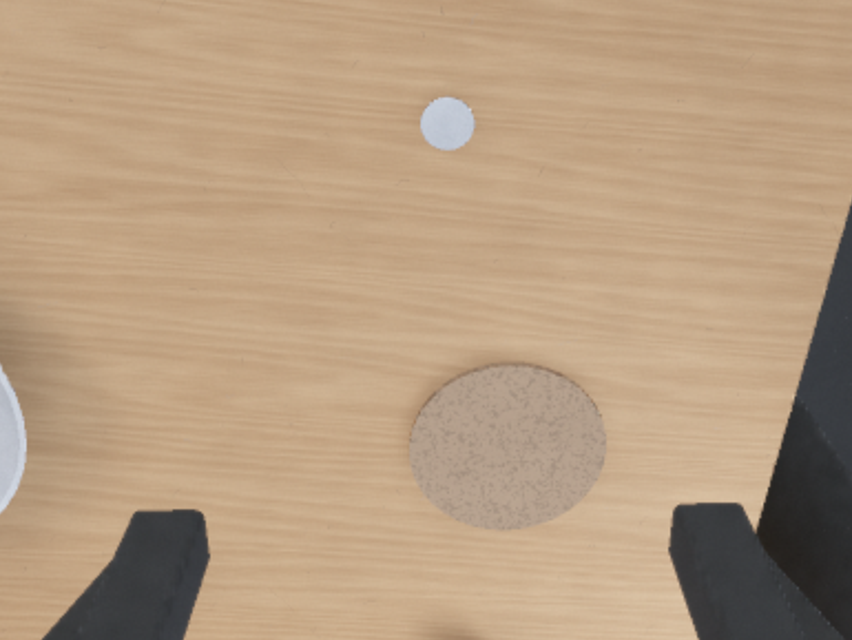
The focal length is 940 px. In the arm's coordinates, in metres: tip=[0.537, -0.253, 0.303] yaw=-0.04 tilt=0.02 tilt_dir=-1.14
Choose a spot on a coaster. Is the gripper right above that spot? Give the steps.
Coaster: at (507, 446)
Spot straight below the gripper: (429, 61)
Gap right in the image ≈ 0.037 m
Gap up in the image ≈ -0.195 m
Image right, in the arm's axes = (cos(yaw), sin(yaw)) = (cos(-0.04), sin(-0.04)) = (0.999, -0.040)
Image up, in the arm's axes = (-sin(yaw), cos(yaw)) = (0.040, 0.999)
Move = gap right * image right + gap up * image up = 0.037 * (0.999, -0.040) + (-0.195) * (0.040, 0.999) = (0.029, -0.196) m
Target = tip + move = (0.537, -0.253) + (0.029, -0.196) = (0.566, -0.449) m
Distance to move = sqrt(0.029^2 + (-0.196)^2) = 0.198 m
Lined up (within 0.02 m)? 0.198 >= 0.02, so no
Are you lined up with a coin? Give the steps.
Coin: at (448, 122)
Spot straight below the gripper: (429, 61)
Gap right in the image ≈ 0.007 m
Gap up in the image ≈ -0.026 m
Image right, in the arm's axes = (cos(yaw), sin(yaw)) = (cos(-0.04), sin(-0.04)) = (0.999, -0.040)
Image up, in the arm's axes = (-sin(yaw), cos(yaw)) = (0.040, 0.999)
Move = gap right * image right + gap up * image up = 0.007 * (0.999, -0.040) + (-0.026) * (0.040, 0.999) = (0.006, -0.026) m
Target = tip + move = (0.537, -0.253) + (0.006, -0.026) = (0.543, -0.279) m
Distance to move = sqrt(0.006^2 + (-0.026)^2) = 0.027 m
Lined up (within 0.02 m)? 0.027 >= 0.02, so no
